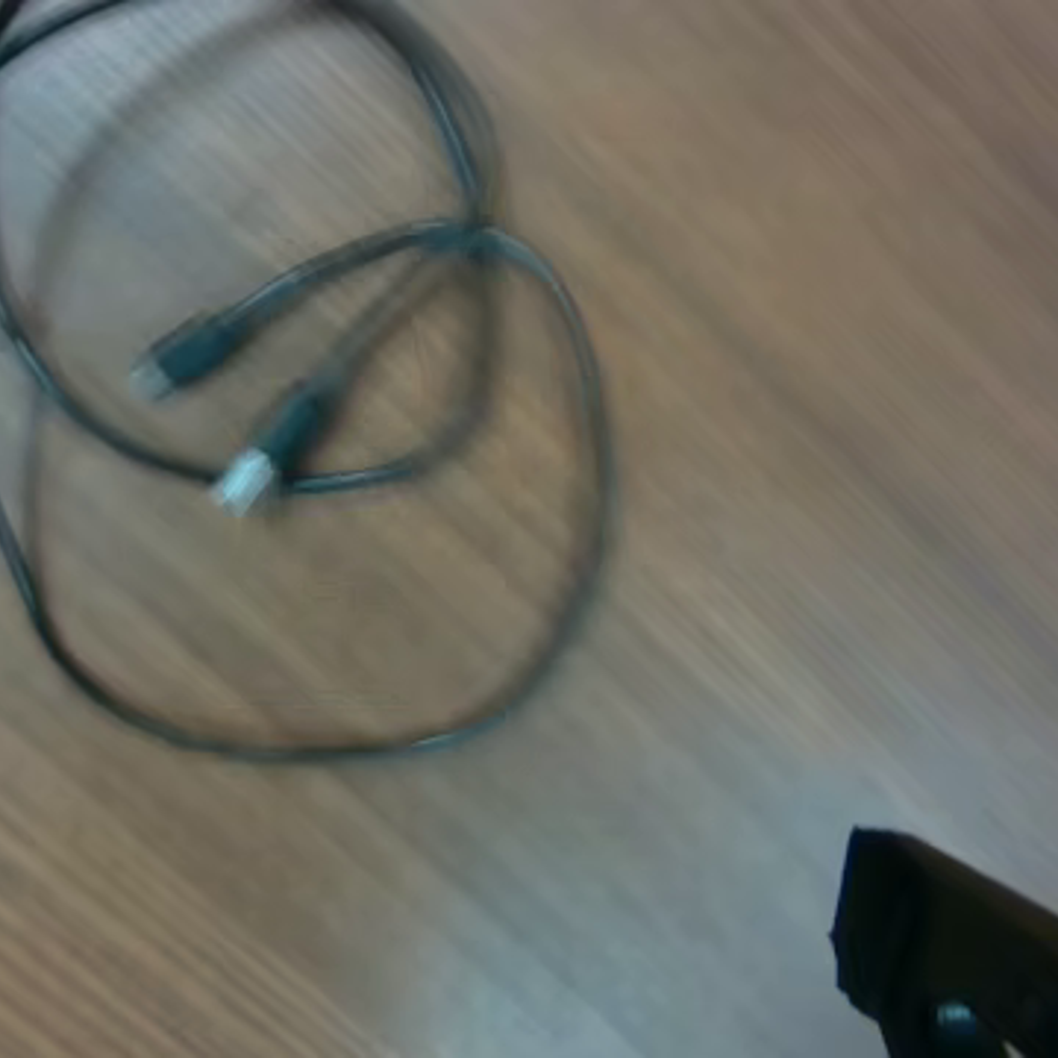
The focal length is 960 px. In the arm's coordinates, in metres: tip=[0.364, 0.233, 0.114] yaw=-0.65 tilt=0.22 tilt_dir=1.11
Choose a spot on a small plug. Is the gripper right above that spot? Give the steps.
Small plug: at (192, 351)
Spot straight below the gripper: (428, 568)
Offset right in the picture ≈ -0.051 m
Offset up in the picture ≈ 0.048 m
Picture right, in the arm's axes = (cos(yaw), sin(yaw)) = (cos(-0.65), sin(-0.65)) = (0.796, -0.605)
Picture up, in the arm's axes = (-sin(yaw), cos(yaw)) = (0.605, 0.796)
Move = offset right · picture right + offset up · picture up = -0.051 · (0.796, -0.605) + 0.048 · (0.605, 0.796) = (-0.012, 0.069) m
Target = tip + move = (0.364, 0.233) + (-0.012, 0.069) = (0.352, 0.302) m
Distance to move = √((-0.012)² + 0.069²) = 0.070 m
Lined up (within 0.02 m)? 0.070 ≥ 0.02, so no
